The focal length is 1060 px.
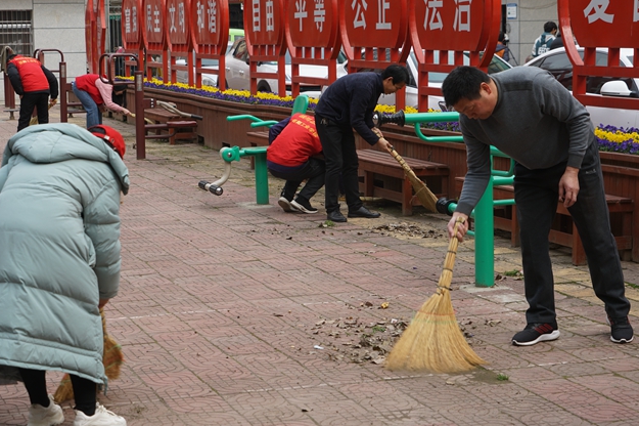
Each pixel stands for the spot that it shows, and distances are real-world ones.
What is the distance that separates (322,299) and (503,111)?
1938 mm

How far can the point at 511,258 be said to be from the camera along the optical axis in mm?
7955

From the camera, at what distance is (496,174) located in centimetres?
797

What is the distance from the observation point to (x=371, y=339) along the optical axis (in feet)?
18.8

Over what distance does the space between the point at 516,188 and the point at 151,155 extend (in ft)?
32.7

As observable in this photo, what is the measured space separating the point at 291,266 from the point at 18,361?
3.88m

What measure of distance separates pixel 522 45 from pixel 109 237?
74.1 ft

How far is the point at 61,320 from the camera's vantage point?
3.98 m

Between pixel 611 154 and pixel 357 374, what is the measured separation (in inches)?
141

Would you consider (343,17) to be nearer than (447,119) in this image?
No

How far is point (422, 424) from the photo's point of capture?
4.49m

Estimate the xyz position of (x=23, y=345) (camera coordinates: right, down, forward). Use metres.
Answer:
(-1.09, 0.49, 3.91)

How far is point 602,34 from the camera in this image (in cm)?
824

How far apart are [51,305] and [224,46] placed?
508 inches

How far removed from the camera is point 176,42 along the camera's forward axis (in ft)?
62.0

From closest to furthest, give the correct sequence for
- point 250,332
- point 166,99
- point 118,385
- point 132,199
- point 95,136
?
point 95,136 < point 118,385 < point 250,332 < point 132,199 < point 166,99

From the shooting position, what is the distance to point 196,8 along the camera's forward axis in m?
17.6

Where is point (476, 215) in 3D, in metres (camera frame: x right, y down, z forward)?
(1.03, 0.02, 6.92)

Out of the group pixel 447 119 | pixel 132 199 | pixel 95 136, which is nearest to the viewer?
pixel 95 136

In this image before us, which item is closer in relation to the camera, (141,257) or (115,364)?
(115,364)

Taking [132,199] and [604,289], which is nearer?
[604,289]

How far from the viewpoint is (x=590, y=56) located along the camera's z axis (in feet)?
27.9

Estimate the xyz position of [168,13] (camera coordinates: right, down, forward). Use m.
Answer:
(-2.78, -3.65, 19.33)
